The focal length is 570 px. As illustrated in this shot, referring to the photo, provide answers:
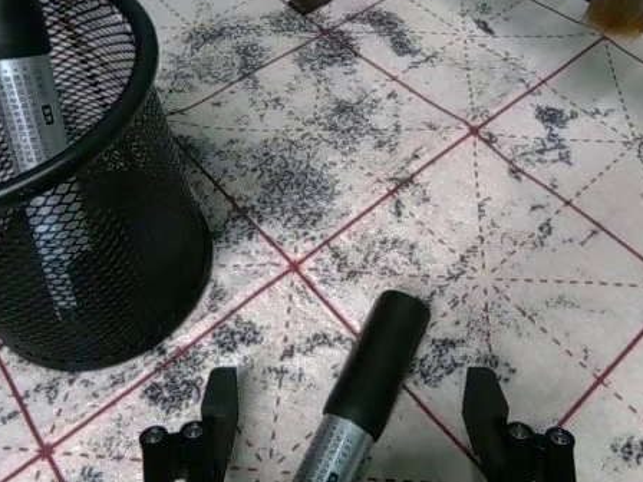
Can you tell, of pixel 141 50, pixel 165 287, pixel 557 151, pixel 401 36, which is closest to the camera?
pixel 141 50

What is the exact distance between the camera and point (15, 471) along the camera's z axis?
0.180 metres

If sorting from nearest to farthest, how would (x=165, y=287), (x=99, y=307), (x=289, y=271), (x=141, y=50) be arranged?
(x=141, y=50)
(x=99, y=307)
(x=165, y=287)
(x=289, y=271)

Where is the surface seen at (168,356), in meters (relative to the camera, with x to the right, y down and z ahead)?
(-0.053, 0.040, 0.200)

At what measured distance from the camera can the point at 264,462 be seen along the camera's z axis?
18.1 centimetres

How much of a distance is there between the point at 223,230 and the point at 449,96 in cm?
12.4

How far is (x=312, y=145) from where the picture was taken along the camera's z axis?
0.815 ft

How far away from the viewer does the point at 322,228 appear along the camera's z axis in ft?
0.739

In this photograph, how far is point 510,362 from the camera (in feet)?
0.639

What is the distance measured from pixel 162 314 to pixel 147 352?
0.017 metres

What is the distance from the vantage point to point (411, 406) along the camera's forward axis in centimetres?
18.8

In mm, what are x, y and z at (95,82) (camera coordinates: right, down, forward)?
(-77, -54, 190)

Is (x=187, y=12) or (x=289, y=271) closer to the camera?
(x=289, y=271)

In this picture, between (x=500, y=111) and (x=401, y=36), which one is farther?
(x=401, y=36)

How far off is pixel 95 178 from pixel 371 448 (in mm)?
111

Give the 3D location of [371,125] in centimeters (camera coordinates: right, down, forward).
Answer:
(2.2, -5.3, 25.4)

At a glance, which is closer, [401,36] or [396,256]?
[396,256]

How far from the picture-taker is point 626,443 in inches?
7.07

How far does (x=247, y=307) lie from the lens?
8.21 inches

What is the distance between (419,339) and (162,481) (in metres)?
0.096

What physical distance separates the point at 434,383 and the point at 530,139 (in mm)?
121

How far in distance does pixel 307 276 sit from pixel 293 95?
0.098 m

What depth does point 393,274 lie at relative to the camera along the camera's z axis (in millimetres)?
214
